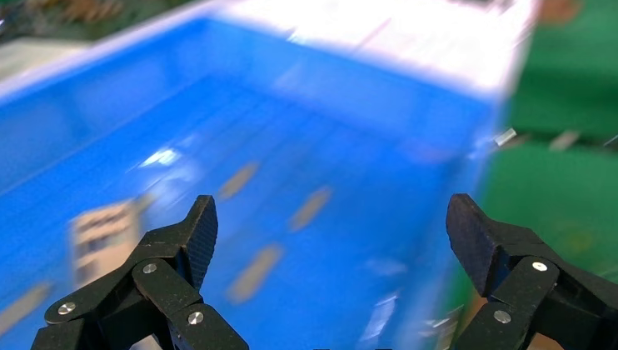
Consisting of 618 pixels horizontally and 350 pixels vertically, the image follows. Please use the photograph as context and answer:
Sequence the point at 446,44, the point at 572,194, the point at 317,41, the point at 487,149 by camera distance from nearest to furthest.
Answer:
the point at 487,149 < the point at 317,41 < the point at 446,44 < the point at 572,194

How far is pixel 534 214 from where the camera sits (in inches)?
25.33

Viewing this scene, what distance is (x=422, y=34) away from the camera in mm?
549

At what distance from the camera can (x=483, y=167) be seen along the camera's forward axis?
0.256 meters

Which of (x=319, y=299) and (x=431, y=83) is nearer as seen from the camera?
(x=319, y=299)

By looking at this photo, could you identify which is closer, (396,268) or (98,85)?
(396,268)

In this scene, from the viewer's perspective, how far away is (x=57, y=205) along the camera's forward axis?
28.8 cm

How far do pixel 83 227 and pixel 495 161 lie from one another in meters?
0.746

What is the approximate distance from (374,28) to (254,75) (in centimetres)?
22.7

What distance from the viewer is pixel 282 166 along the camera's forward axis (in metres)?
0.324

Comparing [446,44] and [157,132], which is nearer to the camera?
[157,132]

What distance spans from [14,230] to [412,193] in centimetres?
31.5

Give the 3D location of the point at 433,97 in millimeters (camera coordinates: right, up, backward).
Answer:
(120, 75, -351)

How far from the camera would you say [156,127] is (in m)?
0.357

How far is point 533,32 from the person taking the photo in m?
1.273

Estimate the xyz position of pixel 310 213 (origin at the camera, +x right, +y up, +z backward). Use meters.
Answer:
(0.001, -0.031, -0.289)

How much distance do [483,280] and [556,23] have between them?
5.154 feet

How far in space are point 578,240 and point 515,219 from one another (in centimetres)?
9.5

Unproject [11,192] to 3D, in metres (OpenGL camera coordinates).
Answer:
(-0.247, -0.015, -0.295)

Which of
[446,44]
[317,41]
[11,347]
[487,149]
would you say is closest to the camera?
[11,347]

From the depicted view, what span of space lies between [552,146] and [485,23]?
354mm

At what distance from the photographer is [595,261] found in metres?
0.562

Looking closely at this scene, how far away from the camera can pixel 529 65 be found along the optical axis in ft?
3.791
